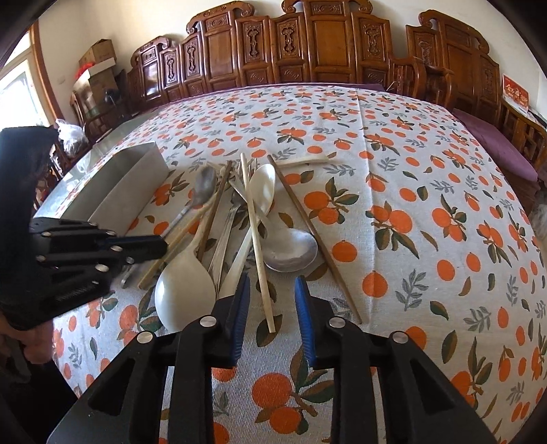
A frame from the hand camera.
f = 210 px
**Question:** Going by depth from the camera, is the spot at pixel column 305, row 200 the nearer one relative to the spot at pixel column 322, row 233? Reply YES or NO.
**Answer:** NO

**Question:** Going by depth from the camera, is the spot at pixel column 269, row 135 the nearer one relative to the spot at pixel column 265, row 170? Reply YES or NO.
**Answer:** NO

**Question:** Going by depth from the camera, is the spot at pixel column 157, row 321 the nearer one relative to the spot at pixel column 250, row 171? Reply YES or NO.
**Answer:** YES

